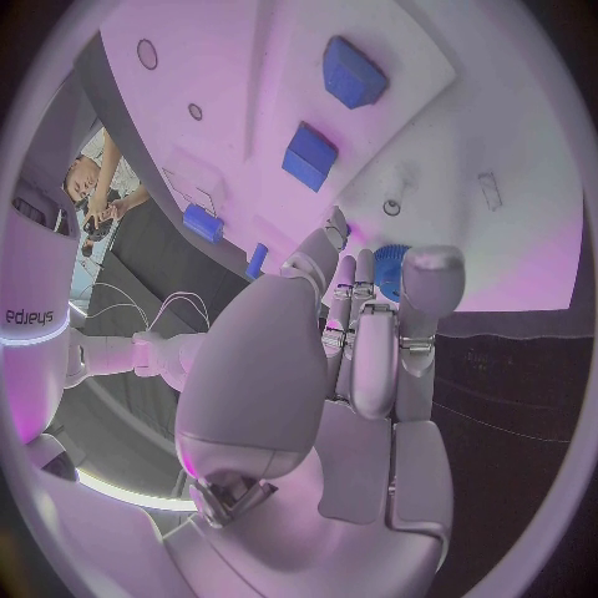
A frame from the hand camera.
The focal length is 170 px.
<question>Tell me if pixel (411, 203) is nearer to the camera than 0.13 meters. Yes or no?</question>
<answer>Yes</answer>
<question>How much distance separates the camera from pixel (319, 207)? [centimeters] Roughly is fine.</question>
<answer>Depth: 12 centimeters.</answer>
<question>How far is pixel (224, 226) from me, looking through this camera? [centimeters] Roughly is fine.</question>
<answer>Approximately 26 centimeters.</answer>
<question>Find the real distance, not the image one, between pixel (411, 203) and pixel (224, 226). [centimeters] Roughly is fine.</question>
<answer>My estimate is 27 centimeters.</answer>
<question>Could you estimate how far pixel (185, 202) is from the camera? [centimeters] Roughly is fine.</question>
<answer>25 centimeters, roughly.</answer>
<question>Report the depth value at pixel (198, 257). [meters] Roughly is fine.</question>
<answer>Estimated at 1.27 meters.</answer>
